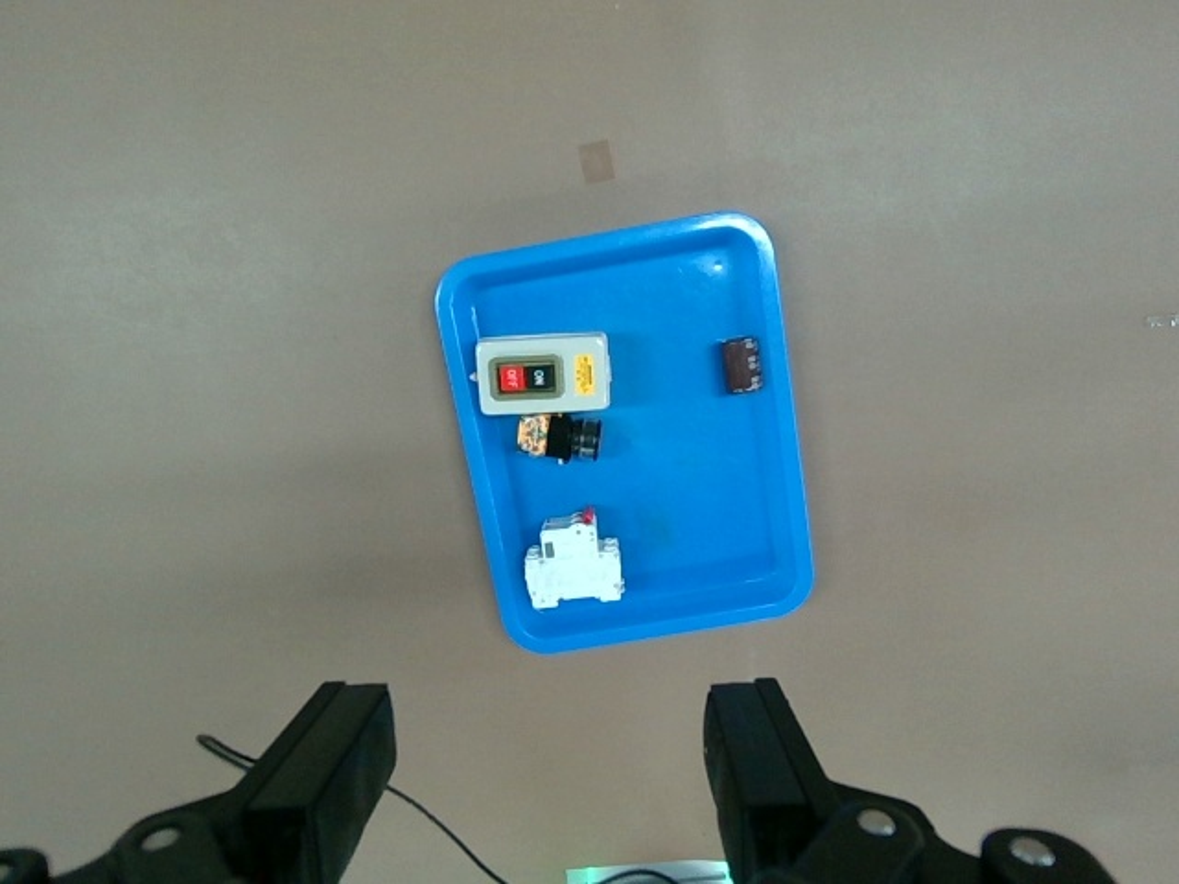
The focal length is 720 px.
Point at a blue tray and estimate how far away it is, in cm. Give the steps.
Position in the image: (693, 483)
Edges: (597, 235), (663, 634)
Apparent span = √((663 − 597)² + (634 − 235)²) = 404 px
Actual span ≈ 33.0 cm
Depth = focal length × actual span ÷ apparent span = 720 × 33.0 ÷ 404 = 58.8 cm
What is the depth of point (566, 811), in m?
0.672
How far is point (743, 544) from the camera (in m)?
0.617
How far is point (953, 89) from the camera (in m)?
0.542
